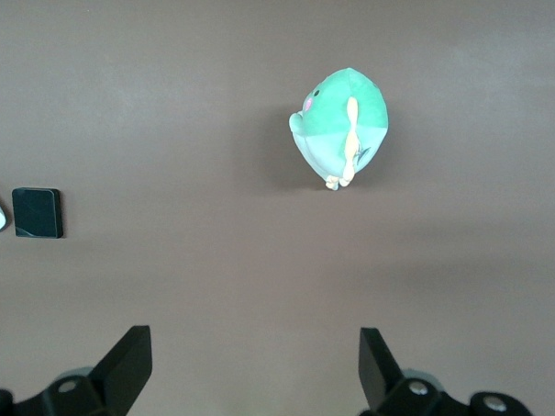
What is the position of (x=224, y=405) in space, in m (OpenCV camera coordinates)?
(-0.100, 0.371, 0.665)

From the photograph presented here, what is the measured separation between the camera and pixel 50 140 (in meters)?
0.589

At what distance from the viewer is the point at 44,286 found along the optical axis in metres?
0.635

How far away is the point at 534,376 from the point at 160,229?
0.720 m

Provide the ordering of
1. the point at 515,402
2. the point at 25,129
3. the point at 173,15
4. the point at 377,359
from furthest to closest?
the point at 25,129, the point at 173,15, the point at 377,359, the point at 515,402

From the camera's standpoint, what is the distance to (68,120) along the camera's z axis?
58.3cm

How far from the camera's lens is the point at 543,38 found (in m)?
0.537

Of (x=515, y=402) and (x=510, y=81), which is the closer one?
(x=515, y=402)

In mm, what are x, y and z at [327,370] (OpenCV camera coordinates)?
(92, 297, 646)

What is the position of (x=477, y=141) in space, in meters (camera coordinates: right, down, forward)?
(0.324, -0.107, 0.567)

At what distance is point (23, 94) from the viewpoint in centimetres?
57.7

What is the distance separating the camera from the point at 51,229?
23.66 inches

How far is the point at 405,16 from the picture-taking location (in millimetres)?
538

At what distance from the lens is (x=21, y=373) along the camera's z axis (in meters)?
0.667

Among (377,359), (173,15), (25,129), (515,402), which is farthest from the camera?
(25,129)

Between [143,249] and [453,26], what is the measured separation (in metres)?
0.619

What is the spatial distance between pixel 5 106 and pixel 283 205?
1.588ft

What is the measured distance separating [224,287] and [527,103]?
0.582m

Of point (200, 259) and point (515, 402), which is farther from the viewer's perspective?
point (200, 259)

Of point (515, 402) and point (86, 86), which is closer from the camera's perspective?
point (515, 402)

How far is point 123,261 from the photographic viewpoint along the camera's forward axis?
622mm

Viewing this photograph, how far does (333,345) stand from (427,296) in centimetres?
18.7

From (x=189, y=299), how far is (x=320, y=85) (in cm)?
42.6
